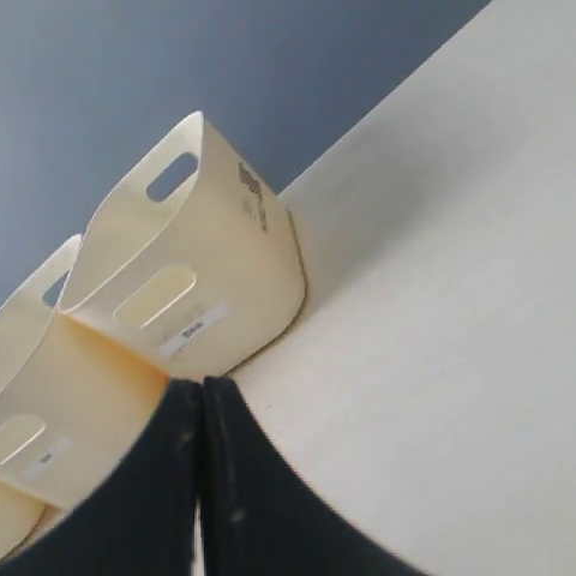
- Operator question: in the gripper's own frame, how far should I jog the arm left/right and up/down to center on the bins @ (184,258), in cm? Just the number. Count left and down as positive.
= [+1.2, +7.9]
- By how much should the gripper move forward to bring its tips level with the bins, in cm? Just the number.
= 31.4
